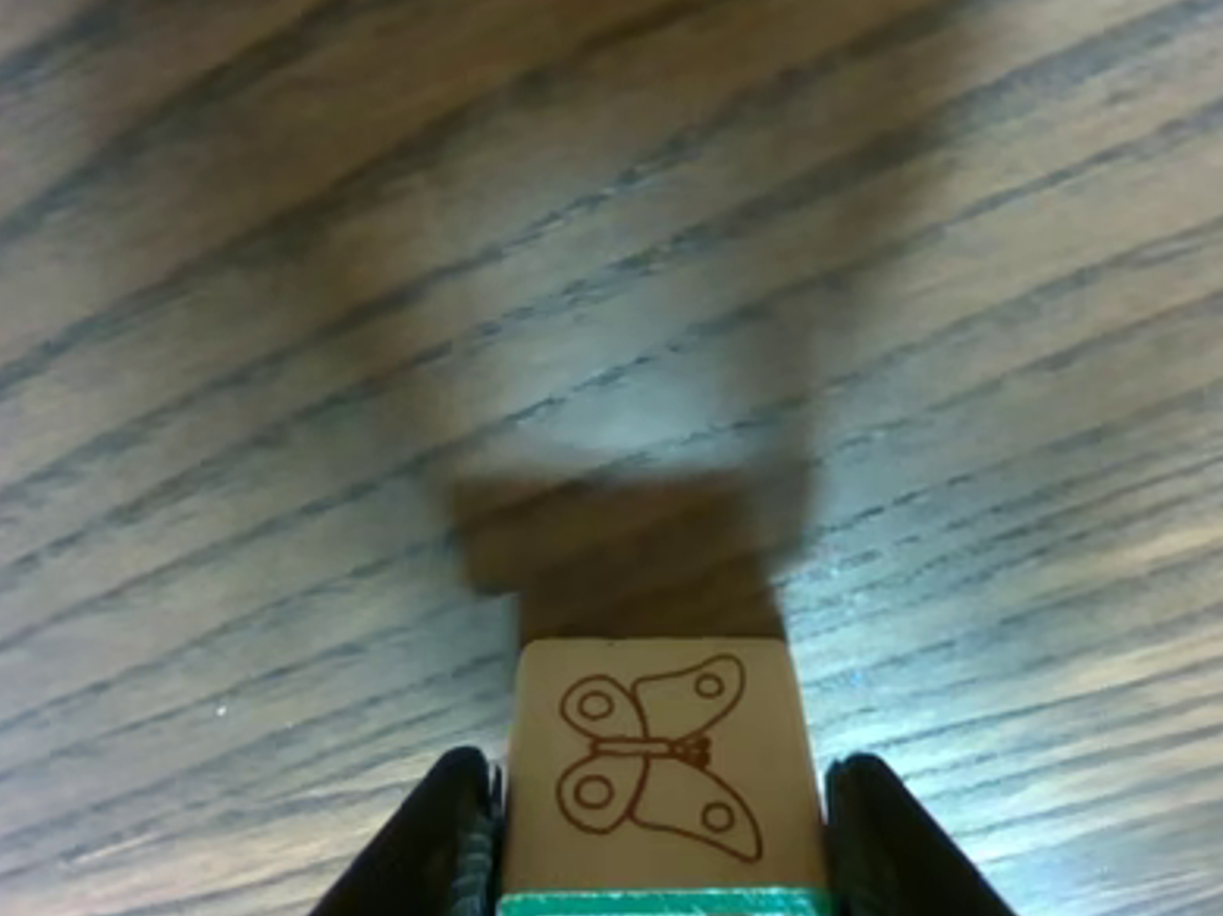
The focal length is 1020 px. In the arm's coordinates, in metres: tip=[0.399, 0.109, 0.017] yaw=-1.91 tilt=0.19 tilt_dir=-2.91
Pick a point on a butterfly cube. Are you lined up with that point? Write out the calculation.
Butterfly cube: at (663, 876)
Where the gripper would land: (691, 804)
Offset right in the picture ≈ -0.003 m
Offset up in the picture ≈ 0.003 m
Picture right, in the arm's axes = (cos(yaw), sin(yaw)) = (cos(-1.91), sin(-1.91)) = (-0.333, -0.943)
Picture up, in the arm's axes = (-sin(yaw), cos(yaw)) = (0.943, -0.333)
Move = offset right · picture right + offset up · picture up = -0.003 · (-0.333, -0.943) + 0.003 · (0.943, -0.333) = (0.004, 0.002) m
Target = tip + move = (0.399, 0.109) + (0.004, 0.002) = (0.403, 0.111) m
Length of the move = √(0.004² + 0.002²) = 0.004 m
Lined up (within 0.02 m)? 0.004 < 0.02, so yes
